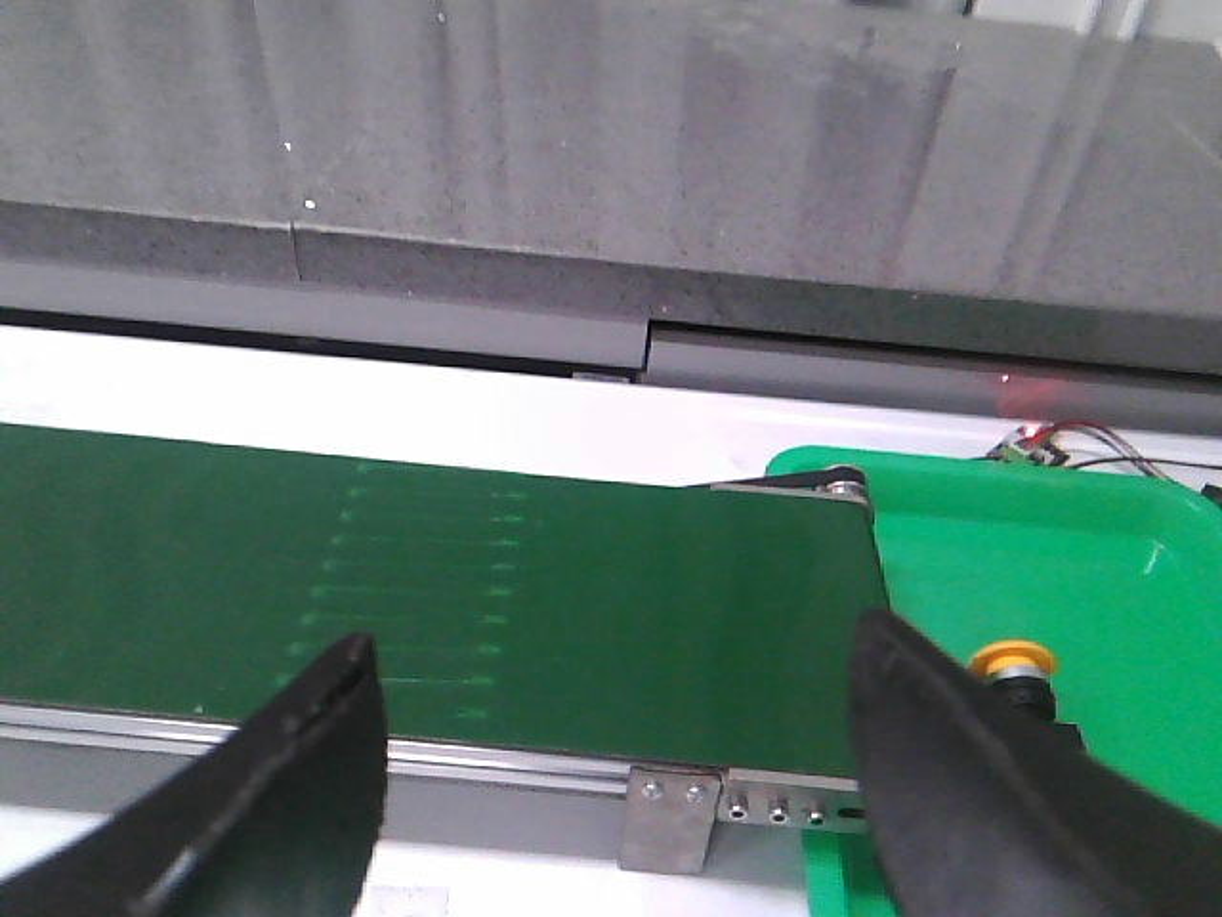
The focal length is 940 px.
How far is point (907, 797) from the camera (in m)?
0.10
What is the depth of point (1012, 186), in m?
0.70
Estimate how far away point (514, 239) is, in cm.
57.8
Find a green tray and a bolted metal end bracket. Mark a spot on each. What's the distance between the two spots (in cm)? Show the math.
Green tray: pixel (1096, 568), depth: about 52.8 cm
Bolted metal end bracket: pixel (673, 803), depth: about 34.8 cm
Offset in the image plane: about 25.6 cm
Depth offset = 52.8 - 34.8 = 18.0 cm
Straight-line distance = sqrt(offset in the image plane^2 + depth offset^2) = sqrt(25.6^2 + 18.0^2) = 31.3 cm
